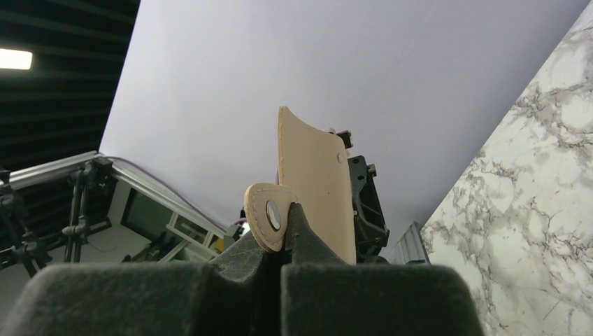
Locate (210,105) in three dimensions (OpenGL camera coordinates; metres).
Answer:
(-0.238, 0.174, -0.819)

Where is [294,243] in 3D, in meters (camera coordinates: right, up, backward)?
(-0.001, -0.022, -0.091)

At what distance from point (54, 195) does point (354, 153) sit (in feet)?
10.783

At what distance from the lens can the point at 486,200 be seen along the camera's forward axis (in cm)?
53.8

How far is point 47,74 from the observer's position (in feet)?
6.957

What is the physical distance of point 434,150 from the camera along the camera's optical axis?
2.394 feet

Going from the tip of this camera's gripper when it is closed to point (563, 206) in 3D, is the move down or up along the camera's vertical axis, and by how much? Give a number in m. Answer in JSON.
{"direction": "down", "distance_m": 0.027}

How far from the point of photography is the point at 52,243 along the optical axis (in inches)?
27.61

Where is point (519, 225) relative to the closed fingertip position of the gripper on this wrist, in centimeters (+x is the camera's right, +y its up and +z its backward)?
(32.4, -6.1, -28.3)

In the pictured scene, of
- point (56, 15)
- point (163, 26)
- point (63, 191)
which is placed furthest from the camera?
point (63, 191)

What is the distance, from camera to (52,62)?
210.1 cm

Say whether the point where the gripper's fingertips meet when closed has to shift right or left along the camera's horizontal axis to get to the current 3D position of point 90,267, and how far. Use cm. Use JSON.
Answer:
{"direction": "left", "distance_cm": 1.8}

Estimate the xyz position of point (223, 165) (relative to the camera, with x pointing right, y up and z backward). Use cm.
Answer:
(-21.3, 1.2, -86.5)

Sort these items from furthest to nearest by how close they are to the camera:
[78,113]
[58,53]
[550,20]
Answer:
[78,113] → [58,53] → [550,20]

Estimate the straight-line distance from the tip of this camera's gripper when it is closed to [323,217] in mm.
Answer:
32

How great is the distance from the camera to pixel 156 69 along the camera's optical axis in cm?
82.0

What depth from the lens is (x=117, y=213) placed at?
307.7 cm

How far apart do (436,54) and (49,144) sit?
9.625ft

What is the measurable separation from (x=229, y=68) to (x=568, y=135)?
0.695 meters

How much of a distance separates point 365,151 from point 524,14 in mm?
431

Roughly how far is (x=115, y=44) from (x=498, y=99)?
278.6cm

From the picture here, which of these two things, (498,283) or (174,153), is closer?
(498,283)

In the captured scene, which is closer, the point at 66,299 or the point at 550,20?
the point at 66,299

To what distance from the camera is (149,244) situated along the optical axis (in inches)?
114.05

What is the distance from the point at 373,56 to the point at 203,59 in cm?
43.0

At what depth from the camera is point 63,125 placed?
2.460 meters

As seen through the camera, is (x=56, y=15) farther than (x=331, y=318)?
Yes
